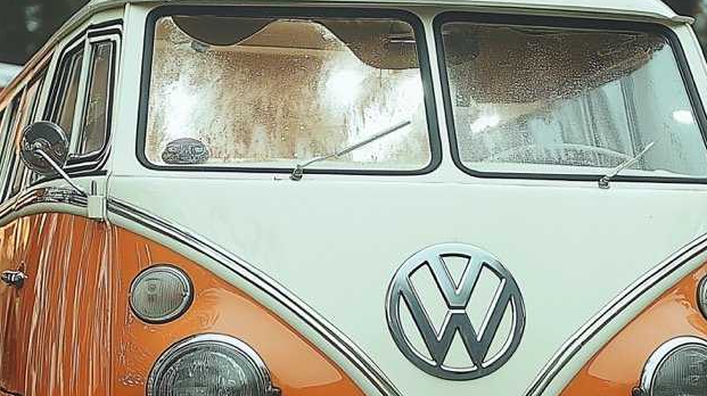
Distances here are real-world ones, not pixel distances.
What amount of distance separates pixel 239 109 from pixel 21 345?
1200 millimetres

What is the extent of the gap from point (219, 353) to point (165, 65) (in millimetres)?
1059

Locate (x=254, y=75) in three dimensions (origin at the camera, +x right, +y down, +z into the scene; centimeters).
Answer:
(-31, -39, 633)

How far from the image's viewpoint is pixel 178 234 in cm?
592

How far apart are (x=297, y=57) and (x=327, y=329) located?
100 centimetres

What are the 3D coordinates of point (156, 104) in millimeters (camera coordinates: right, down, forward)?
(-615, -293, 6266)

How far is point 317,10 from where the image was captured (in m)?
6.45

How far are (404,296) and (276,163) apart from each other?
2.08 feet

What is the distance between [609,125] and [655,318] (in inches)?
29.6

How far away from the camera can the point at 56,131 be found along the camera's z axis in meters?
6.24

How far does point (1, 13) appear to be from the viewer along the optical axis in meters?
36.9

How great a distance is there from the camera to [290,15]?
644cm

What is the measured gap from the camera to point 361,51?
6.44 meters

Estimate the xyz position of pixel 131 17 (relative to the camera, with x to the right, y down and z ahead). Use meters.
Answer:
(-0.70, -0.57, 6.38)

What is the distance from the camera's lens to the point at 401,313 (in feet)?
19.3

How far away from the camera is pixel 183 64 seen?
6343 mm

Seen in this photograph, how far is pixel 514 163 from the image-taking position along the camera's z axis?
20.8ft

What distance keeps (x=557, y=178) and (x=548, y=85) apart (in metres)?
0.38
